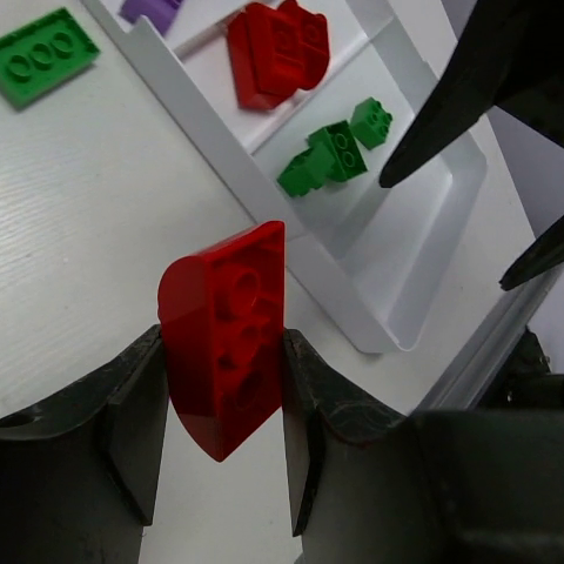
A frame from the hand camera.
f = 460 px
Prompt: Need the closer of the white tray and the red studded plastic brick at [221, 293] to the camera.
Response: That would be the red studded plastic brick.

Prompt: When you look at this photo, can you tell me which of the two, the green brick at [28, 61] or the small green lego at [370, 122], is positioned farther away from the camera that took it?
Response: The more distant is the small green lego.

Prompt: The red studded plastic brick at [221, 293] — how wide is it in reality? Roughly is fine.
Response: Maybe 34 mm.

